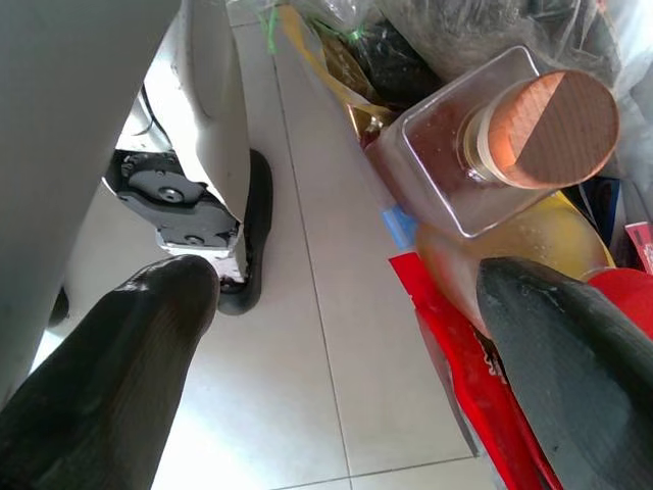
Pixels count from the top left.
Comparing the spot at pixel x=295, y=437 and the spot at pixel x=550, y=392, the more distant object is the spot at pixel x=295, y=437.
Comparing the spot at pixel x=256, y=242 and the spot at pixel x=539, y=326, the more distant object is the spot at pixel x=256, y=242.
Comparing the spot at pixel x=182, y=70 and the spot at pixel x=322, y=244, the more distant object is the spot at pixel x=322, y=244.
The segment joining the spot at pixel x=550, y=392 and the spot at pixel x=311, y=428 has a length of 56 centimetres.
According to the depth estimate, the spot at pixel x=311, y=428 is 58 centimetres from the camera.
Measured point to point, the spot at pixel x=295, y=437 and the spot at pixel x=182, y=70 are 53 centimetres apart.
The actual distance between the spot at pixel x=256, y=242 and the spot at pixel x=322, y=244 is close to 9 centimetres.
